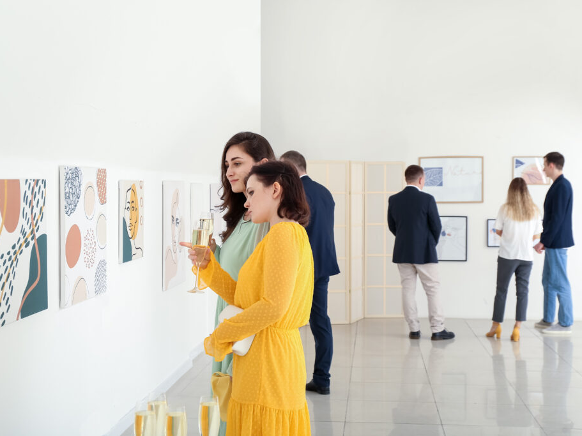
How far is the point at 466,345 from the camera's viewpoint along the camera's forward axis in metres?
6.31

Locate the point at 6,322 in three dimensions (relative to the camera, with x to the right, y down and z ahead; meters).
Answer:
(-1.11, 0.41, 2.44)

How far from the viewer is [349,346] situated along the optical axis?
20.6ft

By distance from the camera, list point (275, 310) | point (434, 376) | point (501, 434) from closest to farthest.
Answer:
point (275, 310), point (501, 434), point (434, 376)

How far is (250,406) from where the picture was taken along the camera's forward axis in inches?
84.3

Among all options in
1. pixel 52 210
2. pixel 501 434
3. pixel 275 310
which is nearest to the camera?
pixel 275 310

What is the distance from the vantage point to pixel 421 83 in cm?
766

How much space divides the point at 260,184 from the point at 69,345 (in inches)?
60.7

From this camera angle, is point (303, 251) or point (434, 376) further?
point (434, 376)

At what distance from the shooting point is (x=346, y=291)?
23.9ft

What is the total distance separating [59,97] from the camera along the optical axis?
267 cm

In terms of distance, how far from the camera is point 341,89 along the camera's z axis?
25.4 ft

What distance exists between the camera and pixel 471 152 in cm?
764

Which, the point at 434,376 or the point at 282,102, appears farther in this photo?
the point at 282,102

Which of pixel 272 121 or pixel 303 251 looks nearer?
pixel 303 251

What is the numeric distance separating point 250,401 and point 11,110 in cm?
139

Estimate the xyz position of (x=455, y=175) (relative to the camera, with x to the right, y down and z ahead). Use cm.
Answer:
(201, -51, 765)

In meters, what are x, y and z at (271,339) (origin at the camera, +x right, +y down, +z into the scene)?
(-0.07, 0.41, 2.13)

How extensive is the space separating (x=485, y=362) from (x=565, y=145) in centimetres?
328

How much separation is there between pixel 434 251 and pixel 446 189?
1435 millimetres

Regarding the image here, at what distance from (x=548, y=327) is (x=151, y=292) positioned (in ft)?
15.4

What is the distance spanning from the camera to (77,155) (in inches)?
121

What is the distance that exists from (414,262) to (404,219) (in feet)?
1.49
